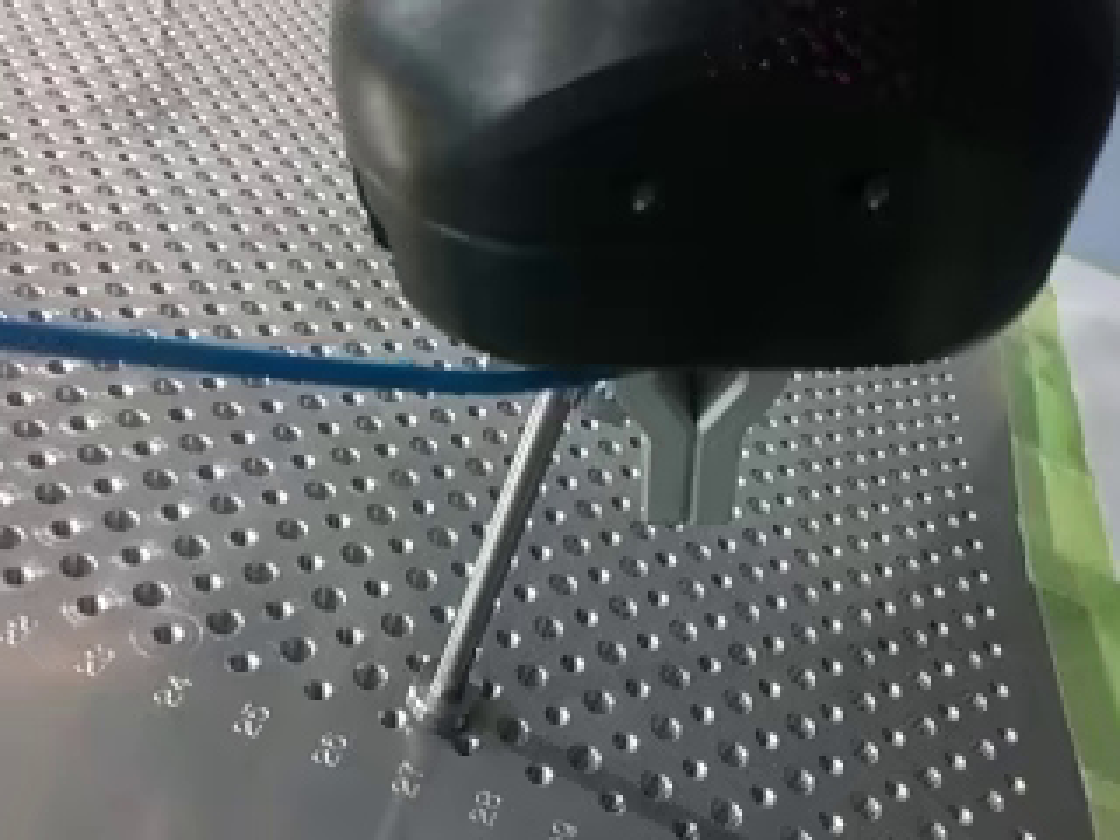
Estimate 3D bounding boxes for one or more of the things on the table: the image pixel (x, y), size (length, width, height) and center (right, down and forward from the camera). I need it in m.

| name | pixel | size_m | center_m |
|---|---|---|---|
| silver metal rod | [544, 425] | [0.010, 0.008, 0.099] | [-0.018, 0.037, 0.247] |

